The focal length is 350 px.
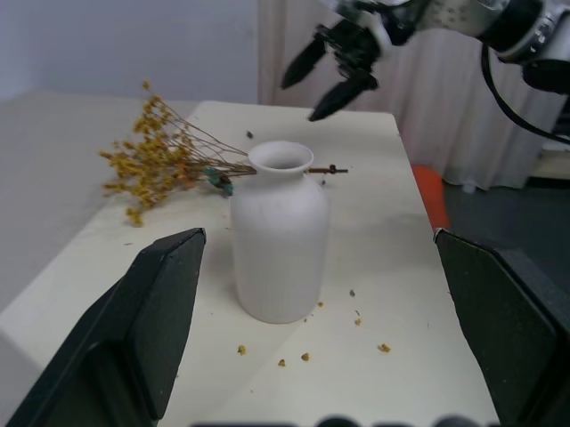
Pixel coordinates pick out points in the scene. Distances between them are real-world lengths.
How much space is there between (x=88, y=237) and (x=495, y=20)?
44.7 cm

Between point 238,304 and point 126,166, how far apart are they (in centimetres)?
20.3

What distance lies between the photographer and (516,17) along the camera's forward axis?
31.3 cm

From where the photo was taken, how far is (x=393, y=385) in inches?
9.71

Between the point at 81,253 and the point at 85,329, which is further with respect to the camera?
the point at 81,253

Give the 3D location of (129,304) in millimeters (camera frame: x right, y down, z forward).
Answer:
(-28, 17, 64)

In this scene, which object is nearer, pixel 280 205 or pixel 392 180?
pixel 280 205

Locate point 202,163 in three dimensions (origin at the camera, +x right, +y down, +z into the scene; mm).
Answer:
(-103, -65, 444)

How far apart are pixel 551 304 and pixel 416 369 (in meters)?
0.223

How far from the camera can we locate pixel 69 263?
0.336 meters

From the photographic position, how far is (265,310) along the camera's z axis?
27.8 centimetres

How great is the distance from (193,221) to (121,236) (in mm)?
76

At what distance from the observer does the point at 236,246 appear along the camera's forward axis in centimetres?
26.2

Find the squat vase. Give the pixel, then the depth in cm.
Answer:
(278, 237), 23.9 cm

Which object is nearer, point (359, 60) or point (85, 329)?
point (85, 329)

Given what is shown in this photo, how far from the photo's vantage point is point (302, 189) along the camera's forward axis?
24.1 cm

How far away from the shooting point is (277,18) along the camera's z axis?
1.329 m

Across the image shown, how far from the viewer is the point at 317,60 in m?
0.380
